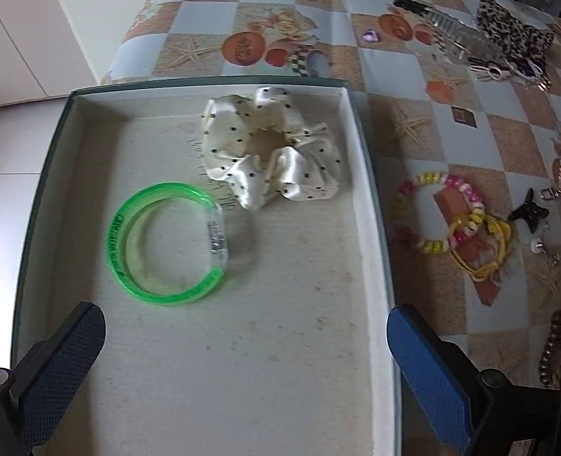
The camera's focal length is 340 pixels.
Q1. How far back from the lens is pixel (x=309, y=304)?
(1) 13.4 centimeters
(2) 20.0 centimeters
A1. 2

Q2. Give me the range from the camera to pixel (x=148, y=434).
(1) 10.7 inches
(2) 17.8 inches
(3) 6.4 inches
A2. 3

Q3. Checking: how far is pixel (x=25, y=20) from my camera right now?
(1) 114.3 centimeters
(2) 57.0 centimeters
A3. 2

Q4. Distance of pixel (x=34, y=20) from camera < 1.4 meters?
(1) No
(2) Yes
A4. 2

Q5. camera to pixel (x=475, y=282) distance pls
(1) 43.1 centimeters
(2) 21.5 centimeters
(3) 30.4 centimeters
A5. 2

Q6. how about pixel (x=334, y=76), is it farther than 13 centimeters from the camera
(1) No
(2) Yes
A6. 2

